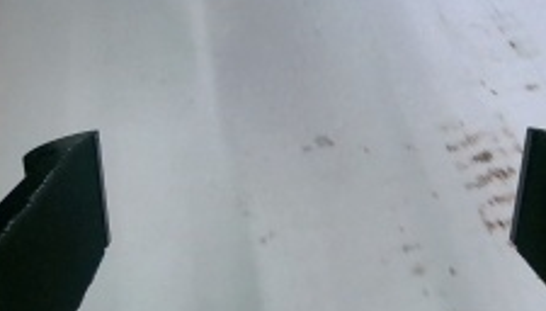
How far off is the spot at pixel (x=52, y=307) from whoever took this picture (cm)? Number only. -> 7.9
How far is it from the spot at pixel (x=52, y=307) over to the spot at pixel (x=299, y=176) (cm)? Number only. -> 18.3
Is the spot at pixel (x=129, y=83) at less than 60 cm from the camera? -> yes
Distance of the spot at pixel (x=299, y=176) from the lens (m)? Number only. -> 0.256
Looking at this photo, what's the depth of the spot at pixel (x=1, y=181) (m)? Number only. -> 0.242
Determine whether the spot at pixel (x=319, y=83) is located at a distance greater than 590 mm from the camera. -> no
